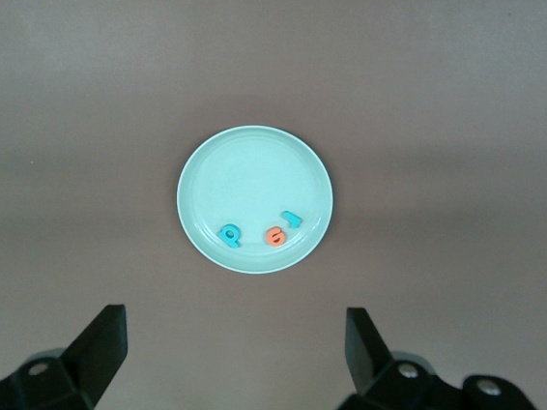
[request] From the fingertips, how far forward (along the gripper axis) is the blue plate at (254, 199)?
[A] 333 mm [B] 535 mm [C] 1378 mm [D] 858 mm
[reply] A
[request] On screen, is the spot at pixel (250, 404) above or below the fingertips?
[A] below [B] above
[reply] A
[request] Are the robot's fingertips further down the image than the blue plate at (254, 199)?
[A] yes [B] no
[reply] A
